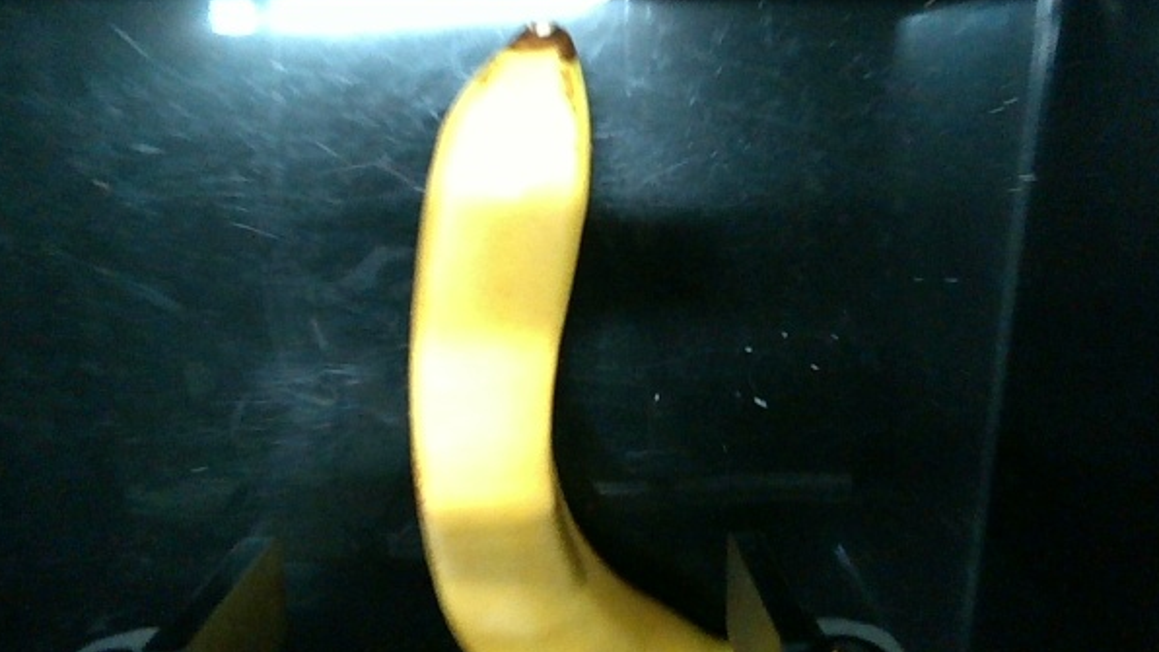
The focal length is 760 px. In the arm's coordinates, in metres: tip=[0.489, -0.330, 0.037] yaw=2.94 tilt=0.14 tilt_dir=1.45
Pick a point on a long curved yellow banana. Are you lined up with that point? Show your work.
Long curved yellow banana: at (496, 415)
Going straight down, the gripper lands at: (510, 533)
Offset right in the picture ≈ -0.002 m
Offset up in the picture ≈ 0.028 m
Picture right, in the arm's axes = (cos(yaw), sin(yaw)) = (cos(2.94), sin(2.94)) = (-0.980, 0.200)
Picture up, in the arm's axes = (-sin(yaw), cos(yaw)) = (-0.200, -0.980)
Move = offset right × picture right + offset up × picture up = -0.002 × (-0.980, 0.200) + 0.028 × (-0.200, -0.980) = (-0.004, -0.028) m
Target = tip + move = (0.489, -0.330) + (-0.004, -0.028) = (0.485, -0.358) m
Length of the move = √((-0.004)² + (-0.028)²) = 0.028 m
Lined up (within 0.02 m)? 0.028 ≥ 0.02, so no
